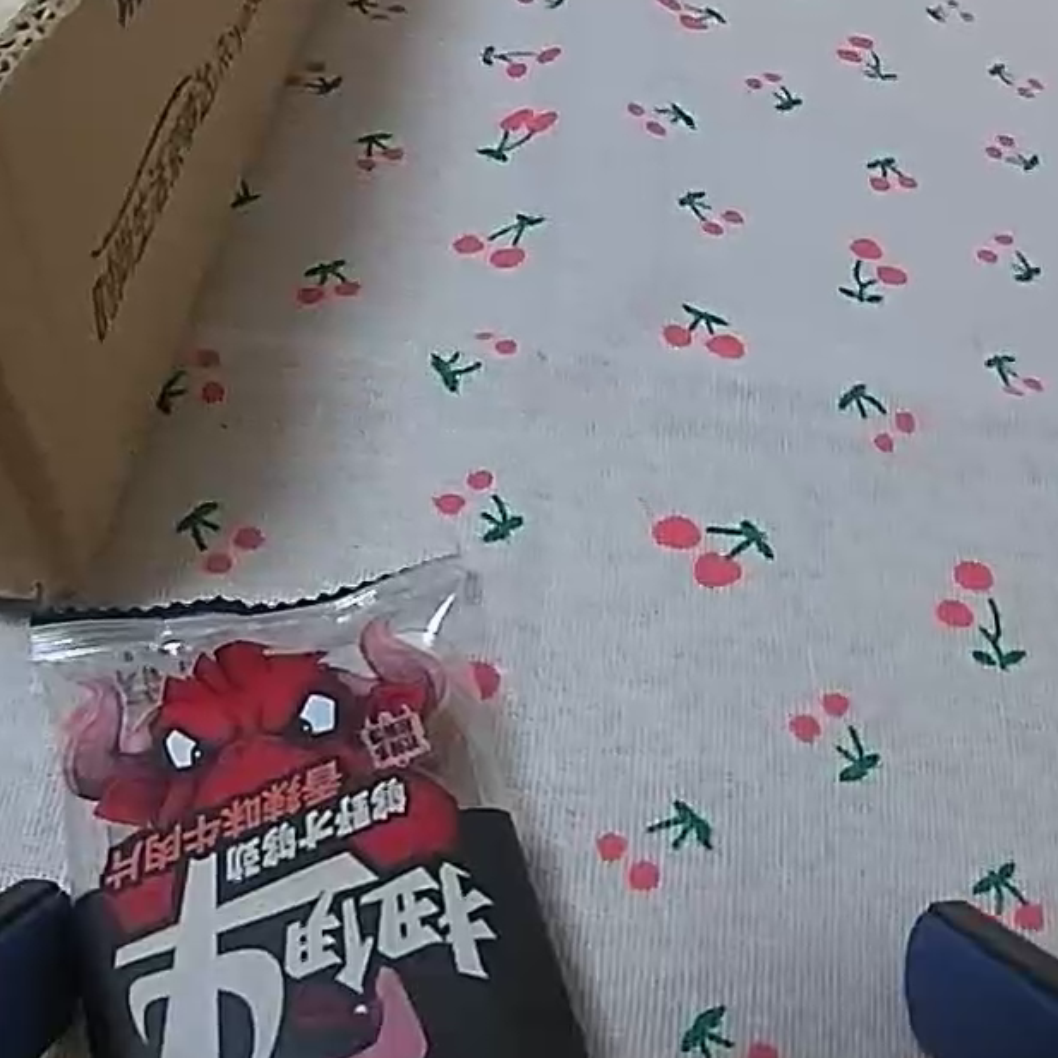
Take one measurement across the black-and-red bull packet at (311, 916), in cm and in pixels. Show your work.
Physical size ≈ 5.1 cm
Edges: (84, 949), (532, 886)
Size in pixels = √((532 - 84)² + (949 - 886)²) = 452 px
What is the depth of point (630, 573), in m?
0.180
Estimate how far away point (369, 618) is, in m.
0.172
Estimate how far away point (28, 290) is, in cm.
13.3
